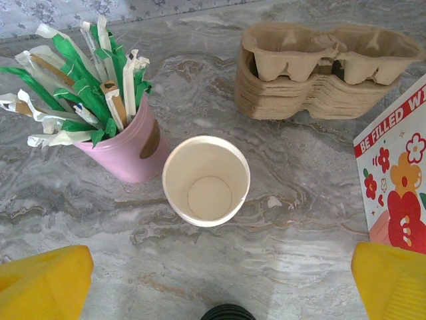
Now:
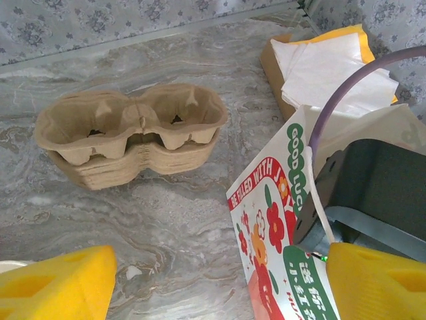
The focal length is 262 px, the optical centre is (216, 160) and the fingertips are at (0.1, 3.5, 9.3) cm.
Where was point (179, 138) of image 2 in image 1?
[367, 70]
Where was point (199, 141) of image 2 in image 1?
[380, 81]
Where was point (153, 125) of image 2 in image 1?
[347, 52]
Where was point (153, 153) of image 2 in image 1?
[326, 88]
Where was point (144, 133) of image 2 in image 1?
[336, 57]
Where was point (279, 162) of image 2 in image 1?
out of view
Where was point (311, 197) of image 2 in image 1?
out of view
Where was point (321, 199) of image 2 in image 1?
out of view
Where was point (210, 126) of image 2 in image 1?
[406, 59]
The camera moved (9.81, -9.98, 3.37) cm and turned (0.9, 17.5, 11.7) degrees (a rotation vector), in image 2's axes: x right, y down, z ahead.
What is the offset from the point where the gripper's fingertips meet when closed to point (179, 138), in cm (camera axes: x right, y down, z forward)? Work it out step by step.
Match in image 1: (367, 70)
Lens distortion: small
Without the rotation = (367, 70) rotated by (-0.9, -17.5, -11.7) degrees = (256, 66)
Parallax in x = 256 − 179 = 77 px
Pixels from centre = 256 − 216 = 40 px
Depth = (focal length × move right − pixels from centre × move ahead) / parallax = (262 × 9.81 − 40 × 3.37) / 77 = (2570.22 − 134.8) / 77 = 2435.42 / 77 = 31.6 cm
Right of the camera = (x − centre x) × depth / focal length = (179 − 216) × 31.6 / 262 = -4.5 cm
Down from the camera = (y − centre y) × depth / focal length = (138 − 160) × 31.6 / 262 = -2.7 cm
Offset = (right, down, depth) − fingertips = (-4.5, -2.7, 31.6) − (0.1, 3.5, 9.3) = (-4.6, -6.2, 22.3) cm
If I closed now, would that point be between the fingertips? no
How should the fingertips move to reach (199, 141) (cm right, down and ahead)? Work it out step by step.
Match in image 1: (380, 81)
Lens distortion: small
Without the rotation = (380, 81) rotated by (-0.9, -17.5, -11.7) degrees = (268, 74)
Parallax in x = 268 − 199 = 69 px
Pixels from centre = 268 − 216 = 52 px
Depth = (focal length × move right − pixels from centre × move ahead) / parallax = (262 × 9.81 − 52 × 3.37) / 69 = (2570.22 − 175.24) / 69 = 2394.98 / 69 = 34.7 cm
Right of the camera = (x − centre x) × depth / focal length = (199 − 216) × 34.7 / 262 = -2.3 cm
Down from the camera = (y − centre y) × depth / focal length = (141 − 160) × 34.7 / 262 = -2.5 cm
Offset = (right, down, depth) − fingertips = (-2.3, -2.5, 34.7) − (0.1, 3.5, 9.3) = (-2.4, -6.0, 25.4) cm
If I closed now, would that point be between the fingertips? no
